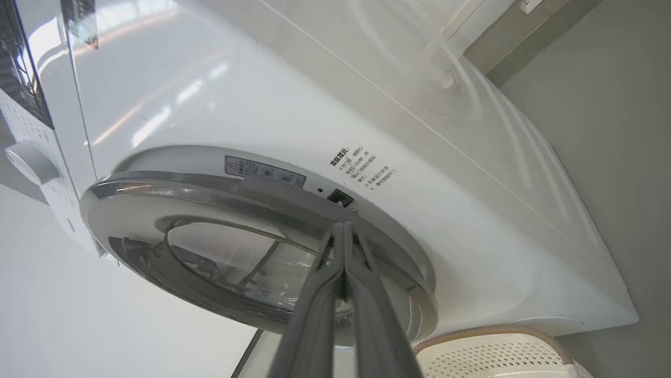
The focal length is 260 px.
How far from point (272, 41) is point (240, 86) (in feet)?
0.123

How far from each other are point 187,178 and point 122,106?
9.5cm

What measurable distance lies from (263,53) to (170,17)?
5.6 centimetres

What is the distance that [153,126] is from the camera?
0.685ft

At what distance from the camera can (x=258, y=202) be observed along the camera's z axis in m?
0.164

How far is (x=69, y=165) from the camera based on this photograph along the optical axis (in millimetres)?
283

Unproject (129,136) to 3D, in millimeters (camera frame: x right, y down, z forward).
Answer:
(-184, -46, 223)

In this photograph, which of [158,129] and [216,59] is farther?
[158,129]

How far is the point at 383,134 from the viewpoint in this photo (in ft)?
0.550

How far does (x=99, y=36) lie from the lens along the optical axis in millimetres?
158

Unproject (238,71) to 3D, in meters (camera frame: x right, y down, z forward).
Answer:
(-0.060, -0.073, 0.159)

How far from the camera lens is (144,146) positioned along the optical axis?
0.751 feet

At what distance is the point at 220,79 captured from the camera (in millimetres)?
165

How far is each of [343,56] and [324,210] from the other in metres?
0.103

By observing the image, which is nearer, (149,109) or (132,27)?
(132,27)

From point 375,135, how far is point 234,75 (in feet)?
0.323

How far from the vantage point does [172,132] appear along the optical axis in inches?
8.23

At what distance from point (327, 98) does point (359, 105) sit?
0.81 inches

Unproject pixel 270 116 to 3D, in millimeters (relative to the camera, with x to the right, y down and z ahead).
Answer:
(-45, -50, 178)

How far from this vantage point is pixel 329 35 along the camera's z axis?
0.173 metres

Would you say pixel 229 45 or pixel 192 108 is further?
pixel 192 108
